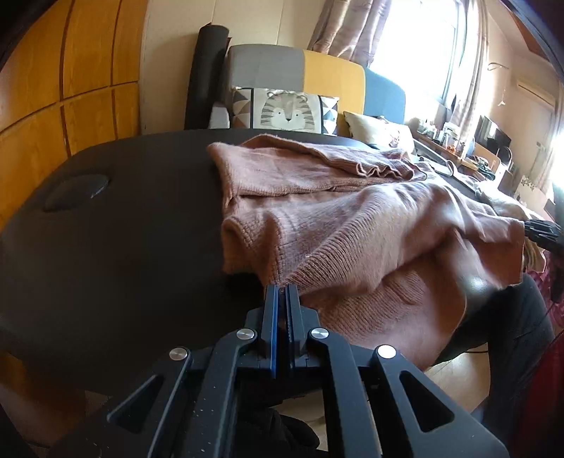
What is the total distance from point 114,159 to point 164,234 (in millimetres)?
287

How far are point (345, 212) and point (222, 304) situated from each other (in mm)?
114

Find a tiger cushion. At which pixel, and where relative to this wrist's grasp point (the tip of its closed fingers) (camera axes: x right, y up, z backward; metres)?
[289,113], offset (0.051, 0.555, -0.691)

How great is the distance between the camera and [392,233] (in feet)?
0.509

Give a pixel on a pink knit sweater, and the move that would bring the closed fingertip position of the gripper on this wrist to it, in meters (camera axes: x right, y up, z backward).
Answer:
(353, 218), offset (0.055, 0.047, -0.020)

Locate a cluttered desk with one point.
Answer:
[458,148]

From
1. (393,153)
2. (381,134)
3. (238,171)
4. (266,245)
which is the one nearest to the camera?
(266,245)

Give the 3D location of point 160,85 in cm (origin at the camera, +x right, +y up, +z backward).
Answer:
(-64.6, 82.4, -84.9)

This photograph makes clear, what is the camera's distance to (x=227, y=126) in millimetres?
562

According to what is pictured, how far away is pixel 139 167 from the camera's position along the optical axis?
291 millimetres

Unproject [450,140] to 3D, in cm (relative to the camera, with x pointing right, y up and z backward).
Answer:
(135.7, 74.9, -117.6)

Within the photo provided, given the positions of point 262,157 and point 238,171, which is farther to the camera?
point 262,157

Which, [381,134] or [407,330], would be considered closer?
[407,330]

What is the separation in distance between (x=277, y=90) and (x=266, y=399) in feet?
3.322

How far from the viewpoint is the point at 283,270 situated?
13.3 cm

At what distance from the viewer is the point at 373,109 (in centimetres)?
99.5

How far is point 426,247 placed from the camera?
17.2cm

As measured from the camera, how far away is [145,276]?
0.487 ft

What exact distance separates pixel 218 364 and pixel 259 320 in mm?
32

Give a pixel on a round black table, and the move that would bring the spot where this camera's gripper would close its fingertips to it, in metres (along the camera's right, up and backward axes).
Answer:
(123, 229), offset (-0.159, 0.041, -0.053)

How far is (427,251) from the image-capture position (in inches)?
6.96
